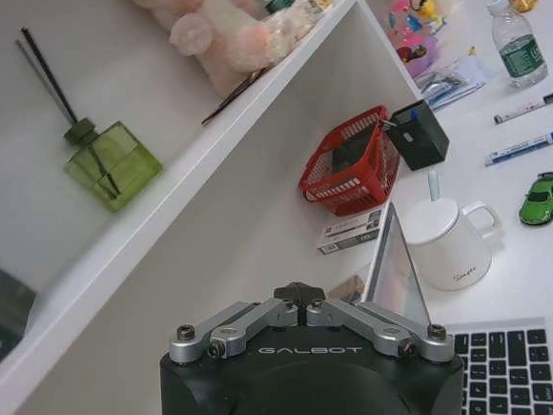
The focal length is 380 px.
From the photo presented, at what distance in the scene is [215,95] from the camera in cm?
71.7

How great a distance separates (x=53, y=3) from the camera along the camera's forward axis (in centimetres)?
54.5

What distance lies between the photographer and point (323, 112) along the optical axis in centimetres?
90.6

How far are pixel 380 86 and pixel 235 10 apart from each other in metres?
0.35

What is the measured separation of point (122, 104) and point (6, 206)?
229 millimetres

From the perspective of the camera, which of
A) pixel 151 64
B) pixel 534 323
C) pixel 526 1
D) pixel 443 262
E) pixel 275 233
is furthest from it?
pixel 526 1

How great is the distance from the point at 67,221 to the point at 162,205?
0.762 feet

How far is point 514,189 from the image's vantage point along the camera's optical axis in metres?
0.56

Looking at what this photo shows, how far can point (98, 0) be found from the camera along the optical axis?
0.60 meters

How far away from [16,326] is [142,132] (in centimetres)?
36.6

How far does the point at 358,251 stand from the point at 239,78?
0.37 meters

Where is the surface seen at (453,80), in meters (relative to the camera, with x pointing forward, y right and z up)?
(0.945, 0.449, 0.322)

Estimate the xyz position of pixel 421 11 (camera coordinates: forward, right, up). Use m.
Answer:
(1.385, 0.542, 0.729)

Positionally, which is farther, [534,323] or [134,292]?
[134,292]

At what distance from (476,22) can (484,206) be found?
1015mm

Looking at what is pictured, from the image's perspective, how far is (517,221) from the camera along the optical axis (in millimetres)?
507

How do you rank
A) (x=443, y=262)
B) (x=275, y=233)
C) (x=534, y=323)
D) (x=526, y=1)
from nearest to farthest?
(x=534, y=323), (x=443, y=262), (x=275, y=233), (x=526, y=1)

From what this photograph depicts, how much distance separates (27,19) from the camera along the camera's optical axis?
0.51 m

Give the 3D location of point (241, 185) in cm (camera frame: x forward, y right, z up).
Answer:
(71.0, -6.5, 4.1)

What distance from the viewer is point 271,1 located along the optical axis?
0.72m

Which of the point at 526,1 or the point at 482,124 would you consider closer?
the point at 482,124

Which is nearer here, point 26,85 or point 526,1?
point 26,85

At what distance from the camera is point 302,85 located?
880mm
